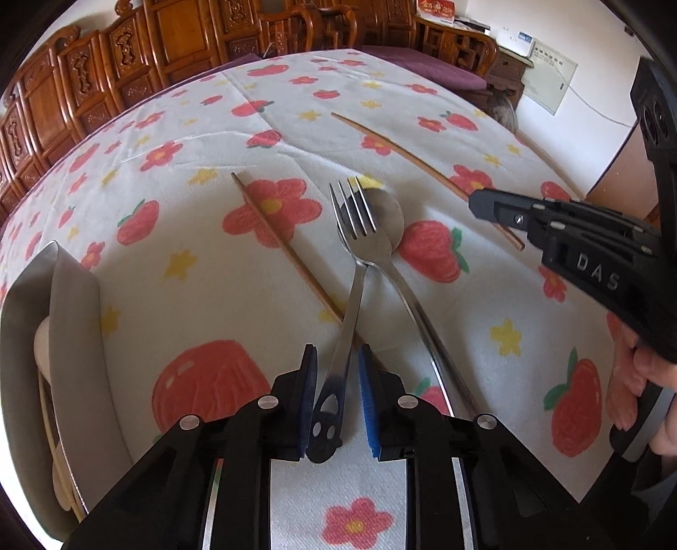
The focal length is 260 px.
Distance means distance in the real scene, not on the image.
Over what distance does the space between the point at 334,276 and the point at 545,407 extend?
0.17 m

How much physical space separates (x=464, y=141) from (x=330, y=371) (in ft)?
0.91

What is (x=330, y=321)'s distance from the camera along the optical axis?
0.14 m

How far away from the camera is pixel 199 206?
0.583 ft

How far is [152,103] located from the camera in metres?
0.32

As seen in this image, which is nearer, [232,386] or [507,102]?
[232,386]

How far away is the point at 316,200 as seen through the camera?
0.18 m

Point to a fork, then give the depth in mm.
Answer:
(374,248), 157 mm

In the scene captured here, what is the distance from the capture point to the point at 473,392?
0.12m

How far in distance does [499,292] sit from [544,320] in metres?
0.05

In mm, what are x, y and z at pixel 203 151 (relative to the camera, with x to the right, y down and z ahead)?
(-138, -139, 213)

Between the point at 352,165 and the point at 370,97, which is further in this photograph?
the point at 370,97

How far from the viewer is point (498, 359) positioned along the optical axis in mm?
133

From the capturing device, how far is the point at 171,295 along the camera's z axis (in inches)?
5.67

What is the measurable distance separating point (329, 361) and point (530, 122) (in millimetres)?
1838

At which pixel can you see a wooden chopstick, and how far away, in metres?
(288,250), 0.161 metres

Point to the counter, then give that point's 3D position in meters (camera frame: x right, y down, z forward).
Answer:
[262, 114], at (-0.087, -0.201, 0.245)

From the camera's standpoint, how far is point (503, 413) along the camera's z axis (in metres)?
0.12

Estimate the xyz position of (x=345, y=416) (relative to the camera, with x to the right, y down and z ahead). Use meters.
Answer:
(0.003, 0.064, 0.119)

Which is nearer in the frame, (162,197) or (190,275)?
(190,275)

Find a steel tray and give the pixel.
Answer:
[72,322]

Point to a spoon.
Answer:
[392,220]
